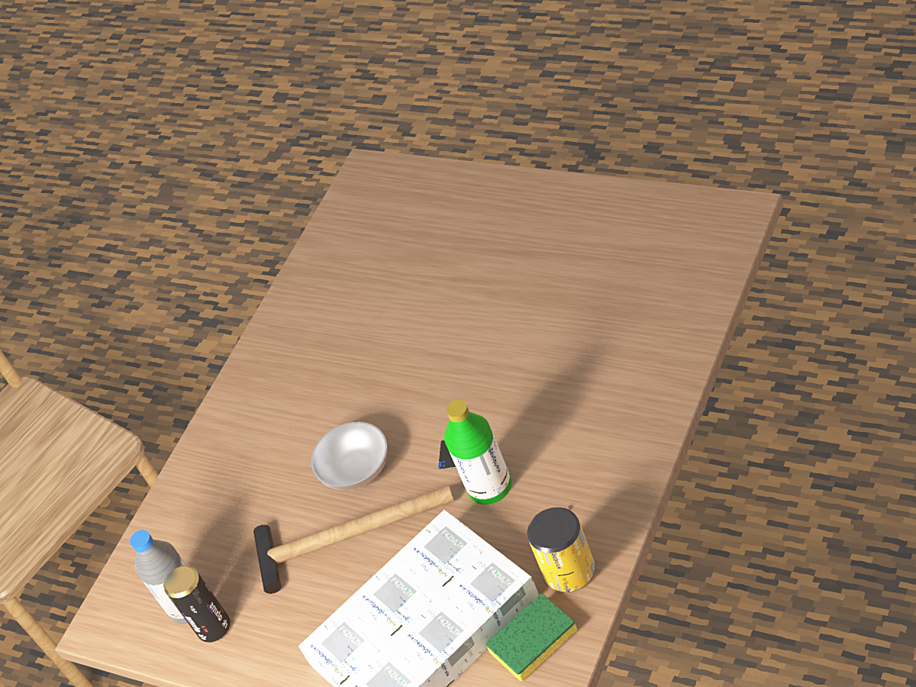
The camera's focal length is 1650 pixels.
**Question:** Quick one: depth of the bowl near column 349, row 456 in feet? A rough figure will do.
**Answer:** 8

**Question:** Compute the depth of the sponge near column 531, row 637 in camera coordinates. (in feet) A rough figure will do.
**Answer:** 7

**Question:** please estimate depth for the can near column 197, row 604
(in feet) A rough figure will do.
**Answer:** 8

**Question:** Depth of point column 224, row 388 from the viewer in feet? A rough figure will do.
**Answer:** 9

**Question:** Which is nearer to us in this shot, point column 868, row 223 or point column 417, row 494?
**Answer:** point column 417, row 494

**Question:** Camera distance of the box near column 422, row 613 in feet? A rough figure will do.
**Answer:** 8

